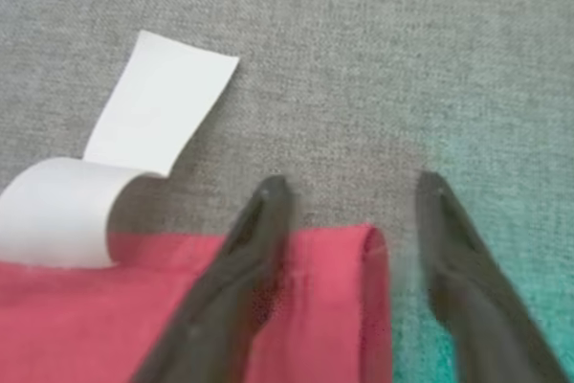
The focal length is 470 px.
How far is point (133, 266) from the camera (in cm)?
9.5
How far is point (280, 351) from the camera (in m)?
0.088
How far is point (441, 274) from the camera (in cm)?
8.0
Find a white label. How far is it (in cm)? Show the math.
Location: (115, 170)
Opposite edges: (32, 265), (175, 41)
Size in the image = √((175 - 32)² + (265 - 41)²) = 266 px
Real size ≈ 5.6 cm
Depth = focal length · real size / size in the image = 470 · 5.6 / 266 = 9.9 cm
